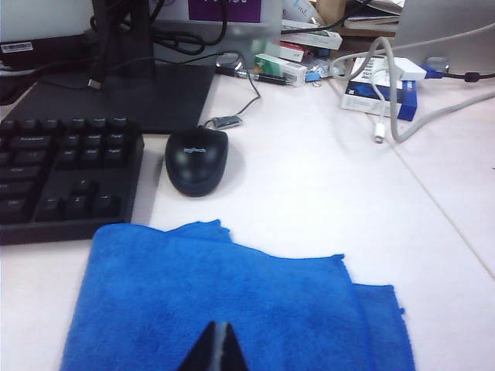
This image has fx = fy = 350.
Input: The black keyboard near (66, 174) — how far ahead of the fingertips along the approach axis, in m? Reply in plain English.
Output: Depth-wise, along the approach, the black keyboard near (66, 174) lies in front of the fingers by 0.201 meters.
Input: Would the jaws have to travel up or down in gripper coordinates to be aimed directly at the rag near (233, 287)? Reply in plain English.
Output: For pointing at the rag near (233, 287), the required vertical shift in the gripper's own frame is down.
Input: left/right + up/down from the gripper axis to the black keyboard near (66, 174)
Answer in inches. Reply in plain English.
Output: To center the black keyboard near (66, 174) on the tool axis, the gripper moves 6.0 inches left and 2.2 inches down.
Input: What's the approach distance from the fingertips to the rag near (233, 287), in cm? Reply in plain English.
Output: Moving straight along its axis, the tool tip reaches the level of the rag near (233, 287) after 9.6 centimeters.
